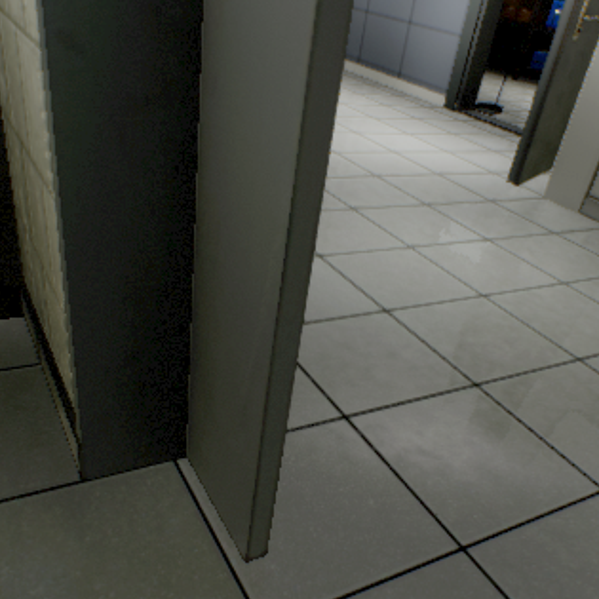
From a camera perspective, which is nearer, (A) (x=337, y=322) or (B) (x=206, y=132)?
(B) (x=206, y=132)

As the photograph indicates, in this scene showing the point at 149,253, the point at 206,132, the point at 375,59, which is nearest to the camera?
the point at 206,132

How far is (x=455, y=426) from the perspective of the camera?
171 cm

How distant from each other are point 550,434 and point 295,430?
758 mm

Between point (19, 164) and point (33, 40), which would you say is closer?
point (33, 40)

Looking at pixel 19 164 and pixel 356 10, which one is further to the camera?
pixel 356 10

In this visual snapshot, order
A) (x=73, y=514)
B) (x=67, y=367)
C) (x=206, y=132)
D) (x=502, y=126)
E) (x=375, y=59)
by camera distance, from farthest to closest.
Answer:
(x=375, y=59) > (x=502, y=126) > (x=67, y=367) > (x=73, y=514) > (x=206, y=132)

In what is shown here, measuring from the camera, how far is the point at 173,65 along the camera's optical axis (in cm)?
105

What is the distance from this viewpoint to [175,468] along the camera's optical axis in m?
1.41

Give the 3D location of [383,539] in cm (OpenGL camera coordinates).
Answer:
(19, -54, -130)

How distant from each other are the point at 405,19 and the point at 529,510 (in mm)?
6480

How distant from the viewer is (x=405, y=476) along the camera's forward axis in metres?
1.50

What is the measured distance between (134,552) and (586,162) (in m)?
3.51

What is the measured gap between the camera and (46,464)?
1369 millimetres

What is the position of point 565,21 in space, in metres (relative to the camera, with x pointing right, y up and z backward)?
(1.50, 1.53, -3.69)

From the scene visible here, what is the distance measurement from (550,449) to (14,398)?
1466 mm

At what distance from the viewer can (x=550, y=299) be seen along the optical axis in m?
2.60

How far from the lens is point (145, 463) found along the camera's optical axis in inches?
55.3

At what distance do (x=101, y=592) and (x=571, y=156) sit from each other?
3.67 metres

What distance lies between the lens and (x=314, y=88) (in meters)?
0.80

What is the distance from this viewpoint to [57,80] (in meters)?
0.98

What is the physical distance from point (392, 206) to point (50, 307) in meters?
2.30

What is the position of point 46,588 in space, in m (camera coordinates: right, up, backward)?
(-0.48, -0.55, -1.08)
